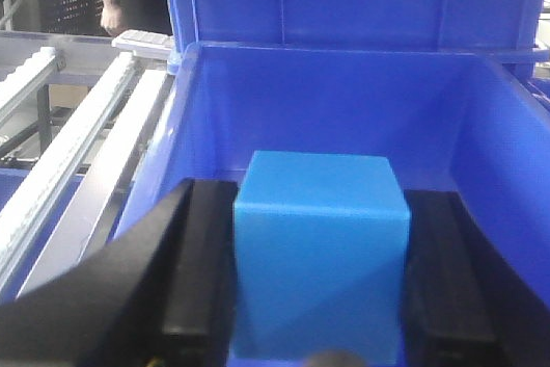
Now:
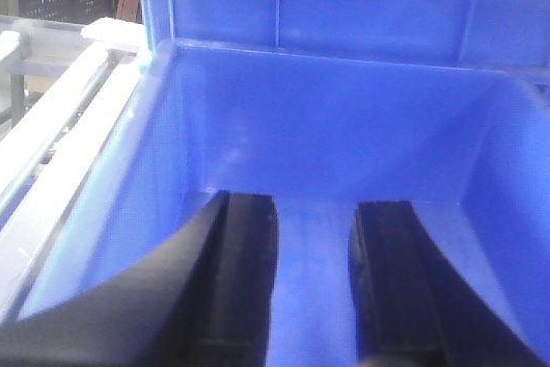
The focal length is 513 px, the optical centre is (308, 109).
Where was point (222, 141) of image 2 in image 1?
[243, 126]
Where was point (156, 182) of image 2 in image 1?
[194, 155]
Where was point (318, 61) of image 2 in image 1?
[319, 53]
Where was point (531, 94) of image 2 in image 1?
[499, 72]
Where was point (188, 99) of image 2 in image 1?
[212, 91]
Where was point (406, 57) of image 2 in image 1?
[393, 46]
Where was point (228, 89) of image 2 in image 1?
[246, 81]
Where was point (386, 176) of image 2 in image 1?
[383, 148]
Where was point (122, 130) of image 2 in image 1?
[168, 112]
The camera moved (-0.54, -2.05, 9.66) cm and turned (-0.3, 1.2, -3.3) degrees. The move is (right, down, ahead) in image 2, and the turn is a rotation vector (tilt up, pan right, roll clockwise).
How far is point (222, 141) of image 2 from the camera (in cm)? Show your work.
Same point in image 1: (243, 126)
Lens distortion: small
Without the rotation = (243, 126) rotated by (0.3, -1.2, 3.3) degrees = (231, 119)
Parallax in y = 119 − 141 = -22 px
Pixels from centre = 119 − 109 = 10 px
Depth = (focal length × move down − pixels from centre × move ahead) / parallax = (513 × (-2.05) − 10 × 9.66) / (-22) = (-1051.65 − 96.6) / (-22) = -1148.25 / (-22) = 52.2 cm
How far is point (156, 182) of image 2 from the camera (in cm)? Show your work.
Same point in image 1: (194, 155)
Lens distortion: small
Without the rotation = (194, 155) rotated by (0.3, -1.2, 3.3) degrees = (180, 146)
Parallax in y = 146 − 182 = -36 px
Pixels from centre = 146 − 109 = 37 px
Depth = (focal length × move down − pixels from centre × move ahead) / parallax = (513 × (-2.05) − 37 × 9.66) / (-36) = (-1051.65 − 357.42) / (-36) = -1409.07 / (-36) = 39.1 cm
